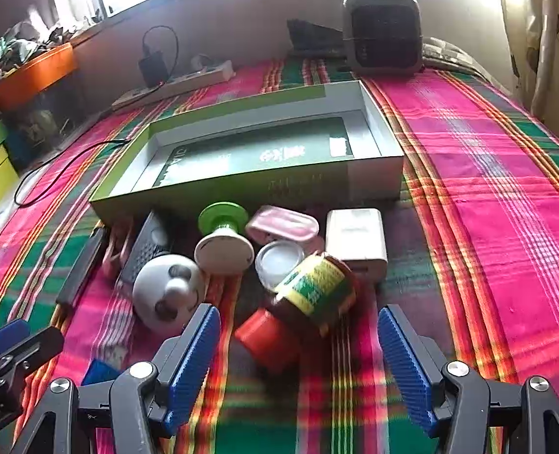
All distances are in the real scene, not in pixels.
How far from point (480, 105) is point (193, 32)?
55.7 centimetres

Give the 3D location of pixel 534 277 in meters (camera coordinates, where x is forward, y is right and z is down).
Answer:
(0.129, 0.151, 0.029)

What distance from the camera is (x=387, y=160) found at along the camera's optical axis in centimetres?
17.8

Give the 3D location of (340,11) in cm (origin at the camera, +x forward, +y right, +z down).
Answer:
(47.7, 11.4, -43.0)

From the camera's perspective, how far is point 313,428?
10.8 cm

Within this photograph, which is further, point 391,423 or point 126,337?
point 126,337

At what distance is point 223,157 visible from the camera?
10.99 inches

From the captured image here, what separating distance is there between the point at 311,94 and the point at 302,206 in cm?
14.8

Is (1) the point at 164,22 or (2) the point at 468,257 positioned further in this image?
(1) the point at 164,22

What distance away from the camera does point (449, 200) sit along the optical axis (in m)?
0.187

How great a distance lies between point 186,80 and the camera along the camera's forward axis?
0.495m

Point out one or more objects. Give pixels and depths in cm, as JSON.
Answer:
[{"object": "pink case", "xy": [284, 223], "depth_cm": 17.0}, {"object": "white round toy", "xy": [169, 291], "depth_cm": 15.0}, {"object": "orange lid", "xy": [267, 340], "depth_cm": 11.7}, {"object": "white power bank", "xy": [355, 235], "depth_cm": 15.7}, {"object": "green-topped white spool", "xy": [223, 233], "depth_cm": 15.9}, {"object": "grey speaker-like box", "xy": [382, 35], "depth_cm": 34.8}]

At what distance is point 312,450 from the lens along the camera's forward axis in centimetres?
10.1

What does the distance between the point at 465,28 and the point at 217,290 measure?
690mm

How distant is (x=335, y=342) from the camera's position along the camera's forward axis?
0.446 ft

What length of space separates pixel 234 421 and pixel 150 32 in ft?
2.319

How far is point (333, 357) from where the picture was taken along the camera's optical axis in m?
0.131

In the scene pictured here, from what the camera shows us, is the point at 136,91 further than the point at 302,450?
Yes
